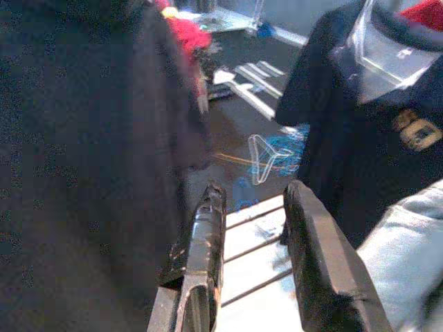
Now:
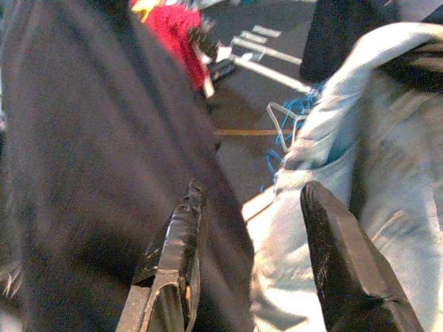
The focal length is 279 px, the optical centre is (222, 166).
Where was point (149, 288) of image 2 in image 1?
on the gripper
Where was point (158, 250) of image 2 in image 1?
on the gripper
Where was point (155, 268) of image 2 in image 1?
on the gripper
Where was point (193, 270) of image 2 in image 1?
on the gripper
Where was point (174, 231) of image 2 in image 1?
on the gripper
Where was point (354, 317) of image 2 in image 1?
on the gripper
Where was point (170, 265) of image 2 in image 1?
on the gripper
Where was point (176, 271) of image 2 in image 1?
on the gripper
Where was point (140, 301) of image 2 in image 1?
on the gripper
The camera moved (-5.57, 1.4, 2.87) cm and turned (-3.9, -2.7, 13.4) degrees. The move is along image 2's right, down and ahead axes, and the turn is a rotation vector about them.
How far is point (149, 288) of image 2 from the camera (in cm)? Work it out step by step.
Match in image 1: it moves with the camera, so can't triangulate
Depth ~ 6.4 cm
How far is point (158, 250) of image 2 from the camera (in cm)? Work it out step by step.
Match in image 1: it moves with the camera, so can't triangulate
Depth ~ 7.2 cm
